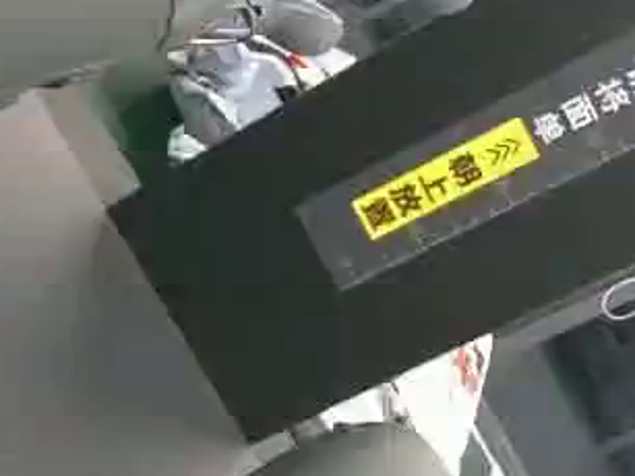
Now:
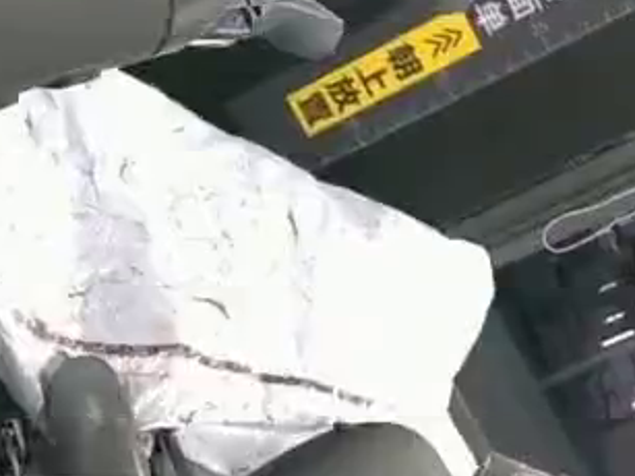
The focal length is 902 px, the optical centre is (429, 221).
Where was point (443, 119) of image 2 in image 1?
[503, 222]
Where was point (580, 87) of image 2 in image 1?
out of view
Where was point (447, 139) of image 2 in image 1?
[507, 244]
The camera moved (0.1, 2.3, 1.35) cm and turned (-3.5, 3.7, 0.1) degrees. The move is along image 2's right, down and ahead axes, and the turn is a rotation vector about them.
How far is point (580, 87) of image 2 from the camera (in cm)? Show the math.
In image 1: out of view, so can't triangulate
Depth ≈ 40.6 cm
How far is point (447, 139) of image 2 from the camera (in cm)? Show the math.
In image 1: (507, 244)
Lens distortion: small
Without the rotation = (507, 244) rotated by (3.5, -3.7, -0.1) degrees = (449, 189)
Parallax in y = 189 - 139 = 50 px
Pixels from centre = 189 - 221 = -32 px
Depth = (focal length * move down - pixels from centre * move ahead) / parallax = (902 * 2.3 - (-32) * 1.35) / 50 = (2074.6 - (-43.2)) / 50 = 2117.8 / 50 = 42.4 cm
